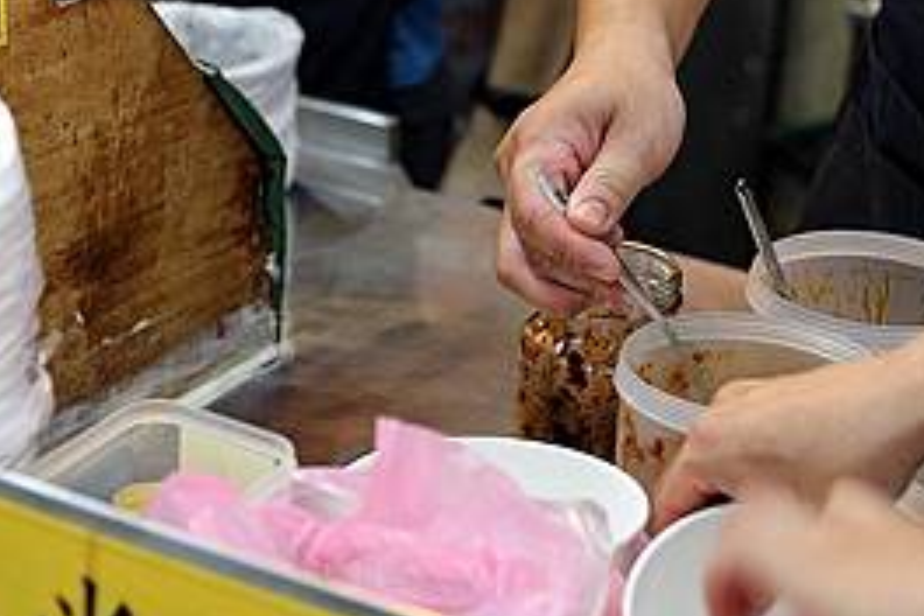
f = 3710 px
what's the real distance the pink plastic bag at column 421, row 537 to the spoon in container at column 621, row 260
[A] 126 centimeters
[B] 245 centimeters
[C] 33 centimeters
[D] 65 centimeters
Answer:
C
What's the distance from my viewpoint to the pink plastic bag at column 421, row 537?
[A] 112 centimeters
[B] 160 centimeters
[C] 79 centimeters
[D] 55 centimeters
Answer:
B
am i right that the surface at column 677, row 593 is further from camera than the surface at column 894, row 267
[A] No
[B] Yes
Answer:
A
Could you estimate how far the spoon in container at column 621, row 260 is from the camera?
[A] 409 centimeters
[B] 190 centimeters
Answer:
B
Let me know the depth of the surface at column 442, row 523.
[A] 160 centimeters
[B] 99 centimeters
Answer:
A
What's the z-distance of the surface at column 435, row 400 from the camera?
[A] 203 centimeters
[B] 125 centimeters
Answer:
A
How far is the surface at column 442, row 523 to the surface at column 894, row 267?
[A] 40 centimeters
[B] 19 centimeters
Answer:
A
